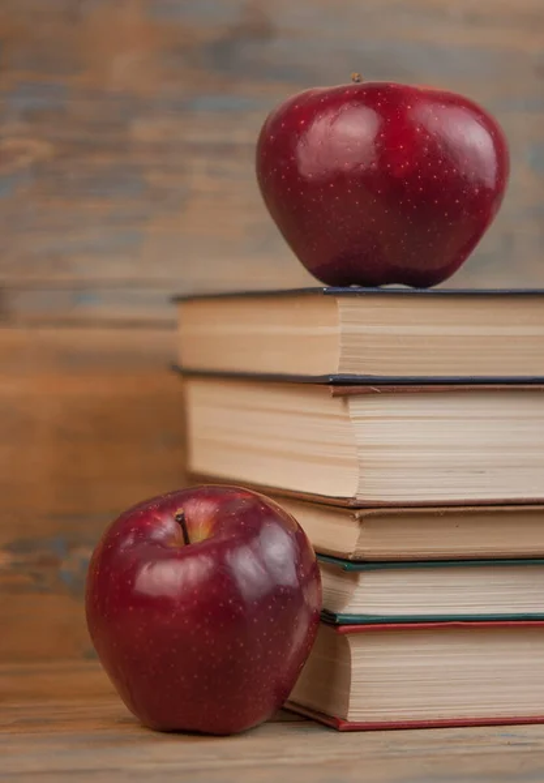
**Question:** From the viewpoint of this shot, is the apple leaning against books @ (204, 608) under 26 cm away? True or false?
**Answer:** false

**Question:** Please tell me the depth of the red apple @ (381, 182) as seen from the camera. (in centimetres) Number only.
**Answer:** 66.3

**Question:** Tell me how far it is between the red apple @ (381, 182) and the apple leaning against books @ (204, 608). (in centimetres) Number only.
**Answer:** 15.1

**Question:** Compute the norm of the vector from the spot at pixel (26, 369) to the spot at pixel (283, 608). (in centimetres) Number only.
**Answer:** 17.7

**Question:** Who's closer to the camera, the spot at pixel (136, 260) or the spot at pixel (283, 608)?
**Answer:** spot at pixel (283, 608)

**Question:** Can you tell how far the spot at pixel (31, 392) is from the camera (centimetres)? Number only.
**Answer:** 76.3

